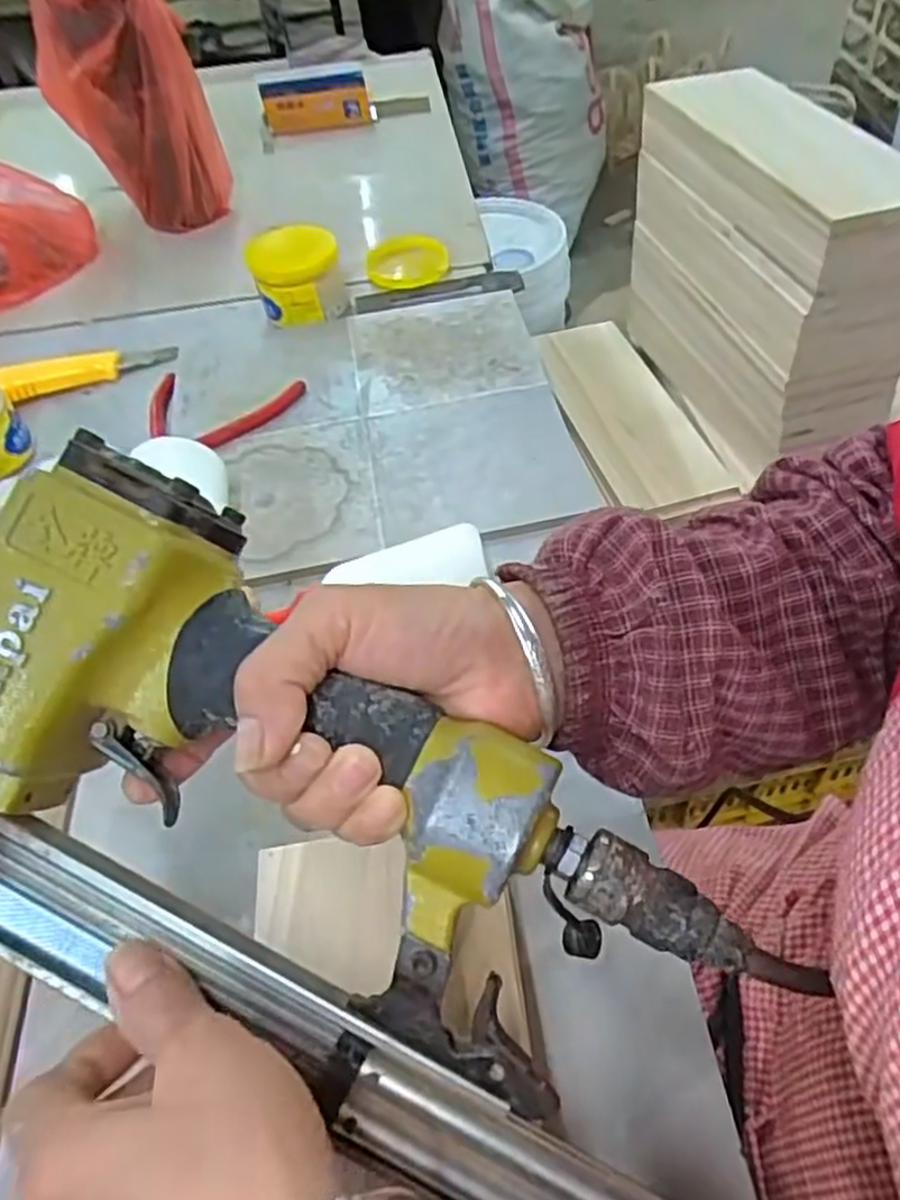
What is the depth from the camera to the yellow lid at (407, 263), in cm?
75.8
